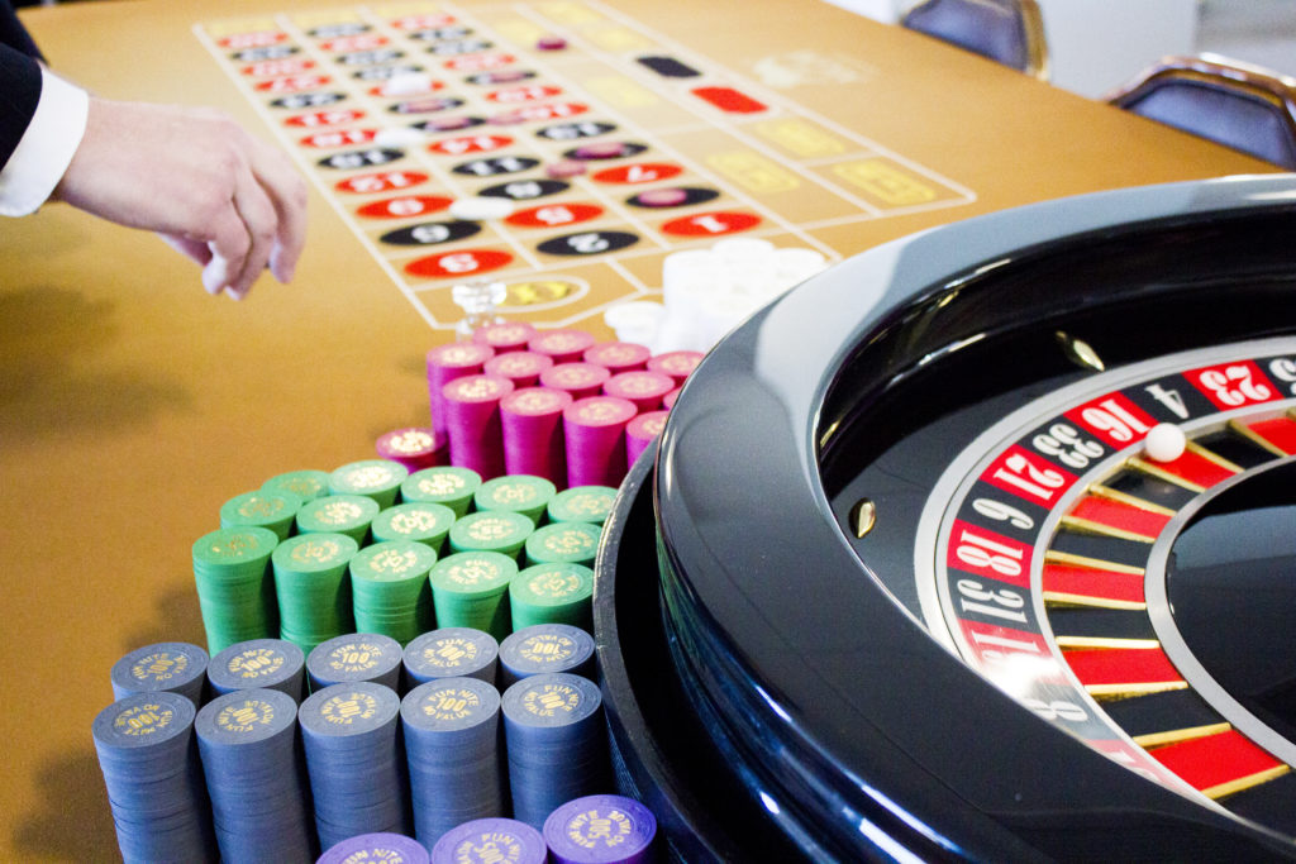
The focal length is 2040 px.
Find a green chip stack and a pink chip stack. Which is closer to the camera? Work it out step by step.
Green chip stack: pixel (234, 585), depth ≈ 95.5 cm
Pink chip stack: pixel (476, 423), depth ≈ 109.7 cm
Compare the depths: 95.5 < 109.7
Answer: green chip stack
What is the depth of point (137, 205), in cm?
115.7
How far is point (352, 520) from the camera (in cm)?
99.6
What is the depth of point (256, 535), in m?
0.978
